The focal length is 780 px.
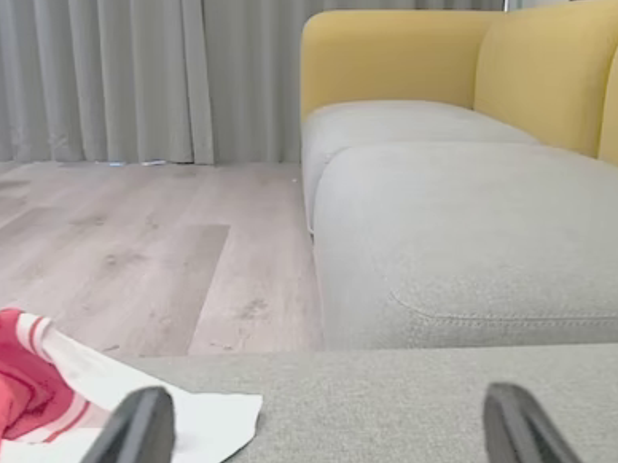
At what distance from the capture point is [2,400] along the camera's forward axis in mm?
348

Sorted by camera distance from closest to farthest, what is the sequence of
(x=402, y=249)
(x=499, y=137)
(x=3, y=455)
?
1. (x=3, y=455)
2. (x=402, y=249)
3. (x=499, y=137)

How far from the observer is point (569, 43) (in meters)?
1.94

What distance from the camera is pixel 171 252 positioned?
2.20 m

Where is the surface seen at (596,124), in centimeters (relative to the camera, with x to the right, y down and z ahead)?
(64.6, -23.5, 178.5)

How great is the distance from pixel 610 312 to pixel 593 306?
1.6 centimetres

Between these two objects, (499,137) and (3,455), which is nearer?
(3,455)

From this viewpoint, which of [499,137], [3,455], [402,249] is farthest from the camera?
[499,137]

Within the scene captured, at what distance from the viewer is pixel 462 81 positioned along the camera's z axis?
2.90 metres

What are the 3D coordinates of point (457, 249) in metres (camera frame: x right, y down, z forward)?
(0.158, 0.020, 0.830)

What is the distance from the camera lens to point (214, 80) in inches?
147.34

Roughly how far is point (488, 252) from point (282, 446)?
506 millimetres

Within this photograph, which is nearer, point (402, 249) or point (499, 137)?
point (402, 249)

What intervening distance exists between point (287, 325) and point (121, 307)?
39.4 centimetres

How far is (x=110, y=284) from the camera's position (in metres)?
1.90

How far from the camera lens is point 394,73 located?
2.93 meters

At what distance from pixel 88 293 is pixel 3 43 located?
2265 millimetres

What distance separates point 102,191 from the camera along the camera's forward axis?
305.5cm

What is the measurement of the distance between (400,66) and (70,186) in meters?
1.34

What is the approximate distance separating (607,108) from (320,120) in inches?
38.58

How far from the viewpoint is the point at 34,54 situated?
12.100ft

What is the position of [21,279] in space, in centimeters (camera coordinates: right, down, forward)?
(-70.2, 12.0, 192.4)
